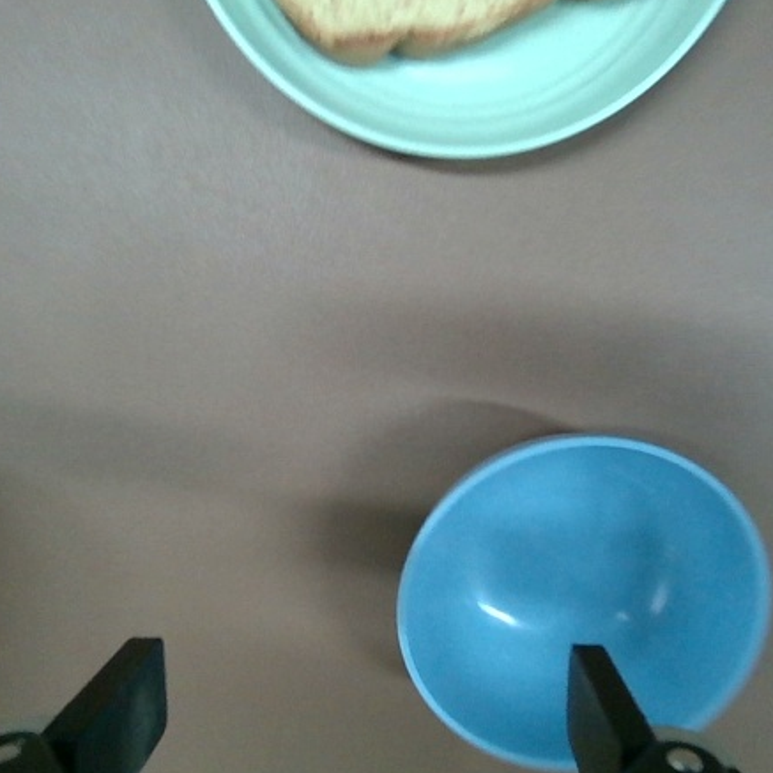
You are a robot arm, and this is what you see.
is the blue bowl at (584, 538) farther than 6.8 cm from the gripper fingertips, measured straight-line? yes
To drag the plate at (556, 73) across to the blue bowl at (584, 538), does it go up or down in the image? down
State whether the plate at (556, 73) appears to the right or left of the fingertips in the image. right
